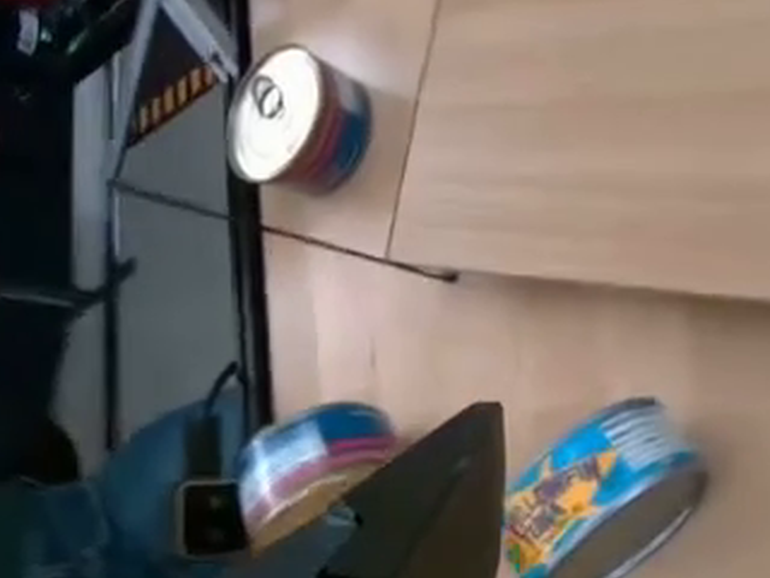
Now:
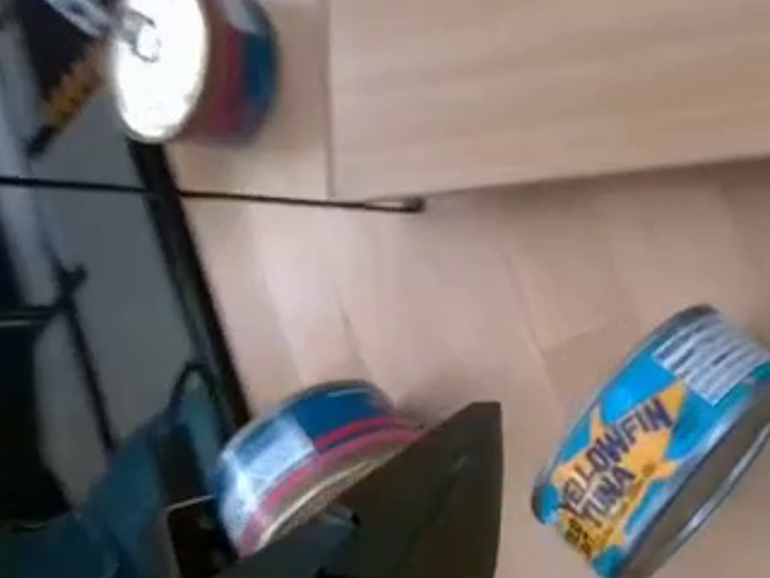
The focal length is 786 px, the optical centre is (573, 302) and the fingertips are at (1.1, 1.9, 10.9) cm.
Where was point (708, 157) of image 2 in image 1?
[691, 290]
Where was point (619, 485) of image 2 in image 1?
[553, 517]
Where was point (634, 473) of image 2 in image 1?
[566, 510]
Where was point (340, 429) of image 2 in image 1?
[350, 441]
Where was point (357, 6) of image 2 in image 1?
[444, 114]
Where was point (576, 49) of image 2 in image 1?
[599, 186]
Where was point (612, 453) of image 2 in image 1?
[552, 492]
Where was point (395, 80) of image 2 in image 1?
[460, 176]
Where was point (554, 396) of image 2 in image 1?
[527, 445]
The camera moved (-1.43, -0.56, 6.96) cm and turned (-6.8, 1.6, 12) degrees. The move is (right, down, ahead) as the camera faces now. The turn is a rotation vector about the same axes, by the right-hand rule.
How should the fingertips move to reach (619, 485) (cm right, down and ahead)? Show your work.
In image 1: (553, 517)
Lens distortion: small
Without the rotation = (553, 517) rotated by (6.8, -1.6, -12) degrees = (566, 422)
Disparity in y = 422 - 485 = -63 px
Pixels from centre = 422 - 302 = 120 px
Depth = (focal length × move down - pixels from centre × move ahead) / disparity = (786 × (-0.56) - 120 × 6.96) / (-63) = (-440.16 - 835.2) / (-63) = -1275.36 / (-63) = 20.2 cm
Right of the camera = (x - centre x) × depth / focal length = (619 - 573) × 20.2 / 786 = 1.2 cm
Down from the camera = (y - centre y) × depth / focal length = (485 - 302) × 20.2 / 786 = 4.7 cm
From the fingertips = (right, down, depth) - fingertips = (1.2, 4.7, 20.2) - (1.1, 1.9, 10.9) = (0.1, 2.8, 9.3) cm
Between the fingers? no
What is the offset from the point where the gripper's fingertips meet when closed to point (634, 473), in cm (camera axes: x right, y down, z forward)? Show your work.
In image 1: (566, 510)
Lens distortion: small
Without the rotation = (566, 510) rotated by (6.8, -1.6, -12) degrees = (577, 413)
Disparity in y = 413 - 473 = -60 px
Pixels from centre = 413 - 302 = 111 px
Depth = (focal length × move down - pixels from centre × move ahead) / disparity = (786 × (-0.56) - 111 × 6.96) / (-60) = (-440.16 - 772.56) / (-60) = -1212.72 / (-60) = 20.2 cm
Right of the camera = (x - centre x) × depth / focal length = (634 - 573) × 20.2 / 786 = 1.6 cm
Down from the camera = (y - centre y) × depth / focal length = (473 - 302) × 20.2 / 786 = 4.4 cm
From the fingertips = (right, down, depth) - fingertips = (1.6, 4.4, 20.2) - (1.1, 1.9, 10.9) = (0.5, 2.5, 9.3) cm
Between the fingers? no
